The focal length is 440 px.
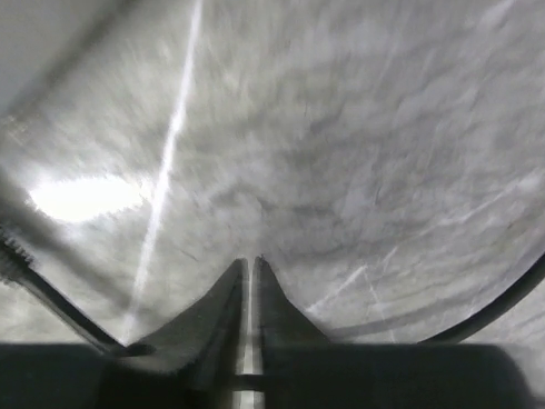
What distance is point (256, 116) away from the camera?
0.147 meters

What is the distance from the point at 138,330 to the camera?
0.565 feet

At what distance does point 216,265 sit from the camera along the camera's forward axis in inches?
6.53

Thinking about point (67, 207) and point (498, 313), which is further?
point (498, 313)

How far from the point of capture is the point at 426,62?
0.148 m

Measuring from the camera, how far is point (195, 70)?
0.454ft

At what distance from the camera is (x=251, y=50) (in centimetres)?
13.9

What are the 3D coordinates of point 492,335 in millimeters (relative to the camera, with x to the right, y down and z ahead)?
(101, 60, 201)

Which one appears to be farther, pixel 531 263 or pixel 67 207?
pixel 531 263

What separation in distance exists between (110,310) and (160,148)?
0.068m

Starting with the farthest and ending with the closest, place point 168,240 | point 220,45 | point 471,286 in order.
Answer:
point 471,286 > point 168,240 > point 220,45

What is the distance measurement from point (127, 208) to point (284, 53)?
0.074 meters

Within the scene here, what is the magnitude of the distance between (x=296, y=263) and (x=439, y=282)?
0.064m

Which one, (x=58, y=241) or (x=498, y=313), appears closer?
(x=58, y=241)

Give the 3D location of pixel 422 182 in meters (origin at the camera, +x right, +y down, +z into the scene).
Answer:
(0.056, -0.008, 0.165)

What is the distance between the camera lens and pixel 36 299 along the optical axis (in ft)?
0.528

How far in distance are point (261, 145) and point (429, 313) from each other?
0.107 m

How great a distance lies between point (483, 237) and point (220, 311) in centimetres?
12.8

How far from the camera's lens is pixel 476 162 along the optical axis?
0.165 m

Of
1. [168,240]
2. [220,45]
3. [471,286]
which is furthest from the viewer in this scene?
[471,286]

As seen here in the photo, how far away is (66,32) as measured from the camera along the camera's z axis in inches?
4.18

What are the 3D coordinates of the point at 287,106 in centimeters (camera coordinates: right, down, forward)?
(0.5, -3.3, 14.7)

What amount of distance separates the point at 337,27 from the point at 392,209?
0.227ft
